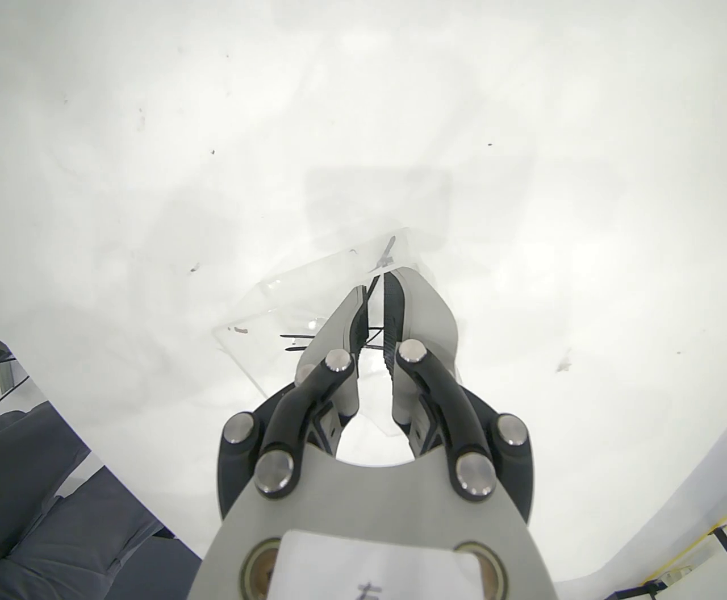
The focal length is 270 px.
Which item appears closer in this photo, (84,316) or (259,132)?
(259,132)

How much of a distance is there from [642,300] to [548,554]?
0.371 m

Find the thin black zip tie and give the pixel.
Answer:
(387, 250)

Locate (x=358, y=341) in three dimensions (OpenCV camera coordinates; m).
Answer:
(-0.005, 0.021, 0.102)

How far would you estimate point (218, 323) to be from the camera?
15.6 cm

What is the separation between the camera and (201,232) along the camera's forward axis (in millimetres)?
131

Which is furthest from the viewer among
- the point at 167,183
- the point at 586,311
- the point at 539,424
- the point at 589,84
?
the point at 539,424

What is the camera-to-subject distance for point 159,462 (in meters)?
0.232

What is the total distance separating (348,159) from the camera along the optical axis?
11.5 cm

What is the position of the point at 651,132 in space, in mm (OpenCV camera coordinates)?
(118, -65, 106)

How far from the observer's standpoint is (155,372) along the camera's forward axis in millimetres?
178

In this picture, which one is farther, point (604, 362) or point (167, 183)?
point (604, 362)

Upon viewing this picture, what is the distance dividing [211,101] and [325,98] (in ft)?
0.159

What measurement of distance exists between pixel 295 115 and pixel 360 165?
0.033 meters

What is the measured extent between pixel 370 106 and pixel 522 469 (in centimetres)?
12.8

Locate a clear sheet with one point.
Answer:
[295, 290]

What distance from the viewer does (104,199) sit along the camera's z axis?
12.4 centimetres

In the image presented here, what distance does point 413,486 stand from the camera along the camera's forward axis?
0.186 feet

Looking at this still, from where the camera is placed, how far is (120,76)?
0.329ft
